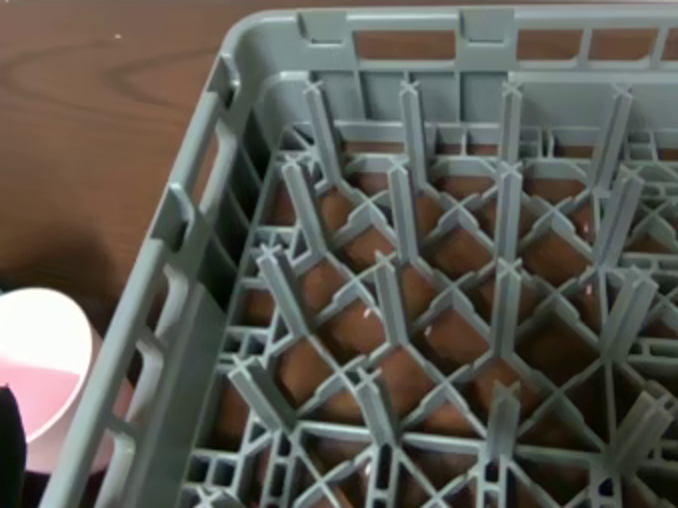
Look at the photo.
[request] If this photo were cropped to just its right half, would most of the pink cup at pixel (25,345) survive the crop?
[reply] no
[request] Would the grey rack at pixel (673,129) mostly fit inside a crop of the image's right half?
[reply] yes
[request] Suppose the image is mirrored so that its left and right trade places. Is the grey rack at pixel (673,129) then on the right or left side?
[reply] left
